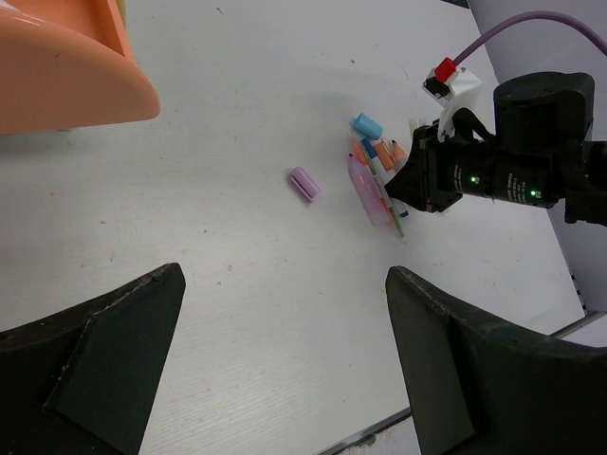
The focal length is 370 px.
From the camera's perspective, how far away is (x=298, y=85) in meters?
0.49

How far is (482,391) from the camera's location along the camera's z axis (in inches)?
2.83

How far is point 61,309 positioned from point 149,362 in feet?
0.79

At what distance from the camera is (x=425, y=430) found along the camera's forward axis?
0.10 meters

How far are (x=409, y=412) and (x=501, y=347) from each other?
1.425 ft

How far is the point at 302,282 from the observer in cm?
42.1

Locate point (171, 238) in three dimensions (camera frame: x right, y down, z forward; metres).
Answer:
(-0.123, 0.007, 0.365)

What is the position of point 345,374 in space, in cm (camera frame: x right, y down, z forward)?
(5.5, 16.1, 41.6)

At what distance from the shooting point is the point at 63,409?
77 millimetres

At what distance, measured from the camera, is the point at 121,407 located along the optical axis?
101mm

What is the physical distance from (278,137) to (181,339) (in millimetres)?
257

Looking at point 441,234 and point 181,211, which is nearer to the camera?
point 181,211

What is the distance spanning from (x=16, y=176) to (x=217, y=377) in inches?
9.92

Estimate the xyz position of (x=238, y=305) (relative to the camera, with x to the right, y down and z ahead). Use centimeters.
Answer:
(-5.9, 7.6, 38.0)

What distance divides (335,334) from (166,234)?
0.702ft

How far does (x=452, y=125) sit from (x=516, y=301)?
13.86 inches

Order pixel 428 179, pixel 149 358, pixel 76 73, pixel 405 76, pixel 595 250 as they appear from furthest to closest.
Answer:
pixel 595 250 > pixel 405 76 > pixel 428 179 > pixel 76 73 > pixel 149 358

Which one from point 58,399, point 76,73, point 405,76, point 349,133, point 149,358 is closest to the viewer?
point 58,399

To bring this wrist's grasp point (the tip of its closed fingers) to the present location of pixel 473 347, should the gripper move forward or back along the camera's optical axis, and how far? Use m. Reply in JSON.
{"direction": "back", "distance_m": 0.074}

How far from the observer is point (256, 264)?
0.40m

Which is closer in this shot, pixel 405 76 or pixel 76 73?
pixel 76 73

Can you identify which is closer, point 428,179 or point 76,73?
point 76,73

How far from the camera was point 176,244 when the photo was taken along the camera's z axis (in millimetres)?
367

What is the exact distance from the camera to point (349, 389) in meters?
0.41

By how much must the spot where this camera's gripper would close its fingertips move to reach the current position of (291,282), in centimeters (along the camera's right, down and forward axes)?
(0.0, 4.1, 26.5)

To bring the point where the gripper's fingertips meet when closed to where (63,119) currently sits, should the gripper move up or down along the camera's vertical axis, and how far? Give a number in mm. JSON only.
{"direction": "up", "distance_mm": 71}

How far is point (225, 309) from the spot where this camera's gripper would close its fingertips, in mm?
240
